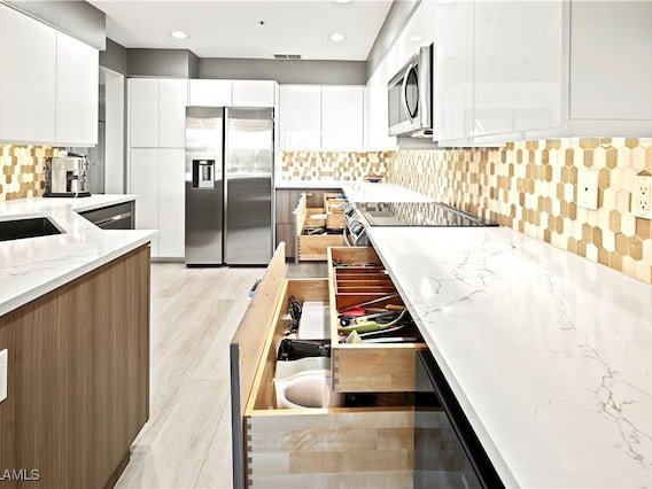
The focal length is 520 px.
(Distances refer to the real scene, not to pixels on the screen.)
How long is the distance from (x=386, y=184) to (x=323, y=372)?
5.01m

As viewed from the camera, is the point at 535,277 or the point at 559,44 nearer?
the point at 559,44

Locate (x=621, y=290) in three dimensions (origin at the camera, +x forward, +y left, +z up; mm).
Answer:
(1198, -682, -107)

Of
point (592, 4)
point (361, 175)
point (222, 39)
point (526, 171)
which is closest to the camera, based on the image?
point (592, 4)

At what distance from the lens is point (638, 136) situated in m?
1.02

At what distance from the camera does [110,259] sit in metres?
1.77

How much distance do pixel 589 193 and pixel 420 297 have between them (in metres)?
0.66

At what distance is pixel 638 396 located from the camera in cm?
68

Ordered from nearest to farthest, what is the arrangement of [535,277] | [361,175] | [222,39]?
[535,277]
[222,39]
[361,175]

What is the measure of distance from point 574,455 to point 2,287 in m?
1.26

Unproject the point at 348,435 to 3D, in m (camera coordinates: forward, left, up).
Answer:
(1.16, -0.05, -0.42)

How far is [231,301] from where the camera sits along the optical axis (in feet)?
14.8

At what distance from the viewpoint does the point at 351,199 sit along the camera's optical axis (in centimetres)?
403

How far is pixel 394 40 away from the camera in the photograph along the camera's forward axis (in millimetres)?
3994

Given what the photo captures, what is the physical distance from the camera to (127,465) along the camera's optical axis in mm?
2035

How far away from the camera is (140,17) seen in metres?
4.84

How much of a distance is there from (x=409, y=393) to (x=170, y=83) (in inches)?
219

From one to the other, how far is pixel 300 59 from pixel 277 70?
0.32m

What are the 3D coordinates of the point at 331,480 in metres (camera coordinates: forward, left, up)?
(1.16, -0.01, -0.52)

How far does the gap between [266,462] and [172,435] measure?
1.29 m

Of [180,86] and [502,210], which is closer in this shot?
[502,210]

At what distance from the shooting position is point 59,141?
374 cm

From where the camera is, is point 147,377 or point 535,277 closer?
point 535,277
